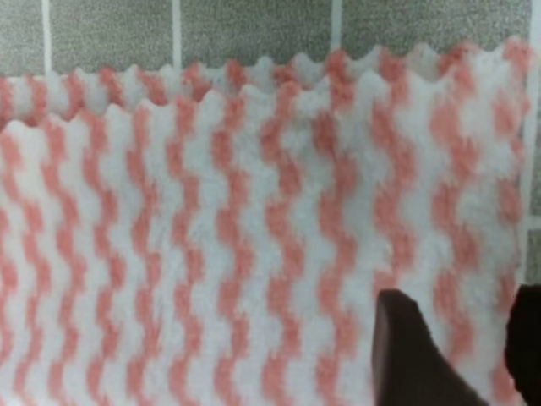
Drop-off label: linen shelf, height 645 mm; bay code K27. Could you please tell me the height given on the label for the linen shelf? The label gives the linen shelf height as 645 mm.
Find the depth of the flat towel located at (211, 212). 0.154 metres
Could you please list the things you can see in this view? Red and white cloth, grey surface with pale lines, dark gripper fingertips.
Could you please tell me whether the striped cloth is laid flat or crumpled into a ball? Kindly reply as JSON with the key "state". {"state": "laid flat"}
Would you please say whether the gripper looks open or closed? Open, with its fingertips apart.
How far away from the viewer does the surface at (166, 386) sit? 0.163 metres
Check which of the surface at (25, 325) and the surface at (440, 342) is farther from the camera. the surface at (25, 325)
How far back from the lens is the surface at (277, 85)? 0.144 metres
